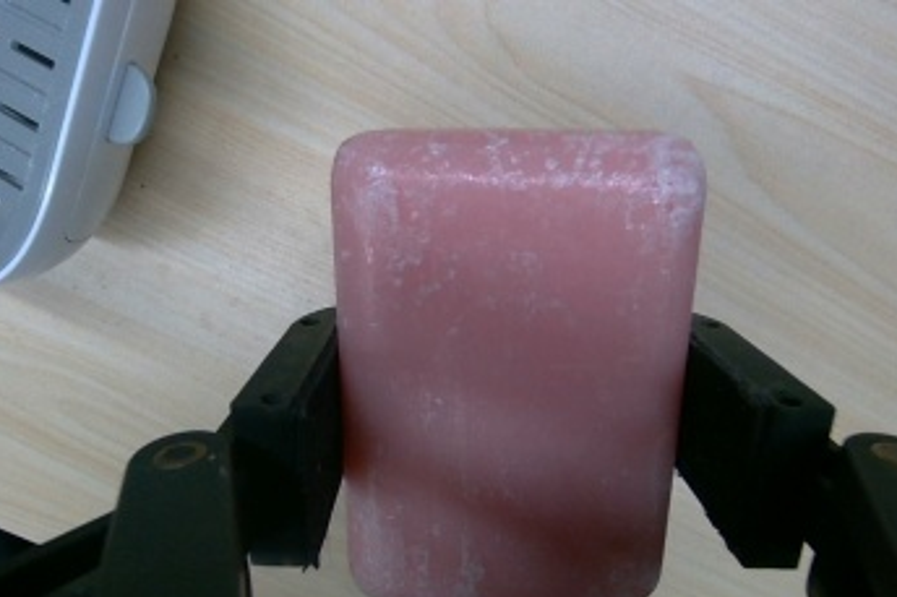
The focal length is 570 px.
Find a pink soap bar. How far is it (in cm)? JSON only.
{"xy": [514, 235], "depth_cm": 7.5}
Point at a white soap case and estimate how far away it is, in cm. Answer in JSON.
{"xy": [27, 71], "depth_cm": 14.5}
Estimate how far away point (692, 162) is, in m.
0.073
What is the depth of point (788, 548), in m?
0.074
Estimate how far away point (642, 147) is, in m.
0.073
